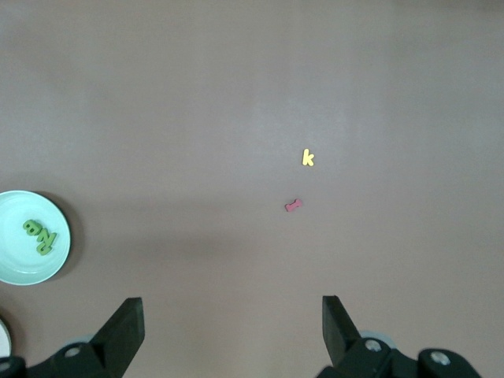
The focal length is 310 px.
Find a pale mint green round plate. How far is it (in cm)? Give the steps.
Pixel: (24, 267)
Endpoints: (35, 193), (35, 283)
Size in pixels = 283 - 193 = 90 px
Physical size ≈ 19.0 cm
Distance = focal length · physical size / size in pixels = 310 · 19.0 / 90 = 65.4 cm
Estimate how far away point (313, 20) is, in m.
0.617
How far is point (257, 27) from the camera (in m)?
0.616
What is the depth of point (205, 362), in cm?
68.5
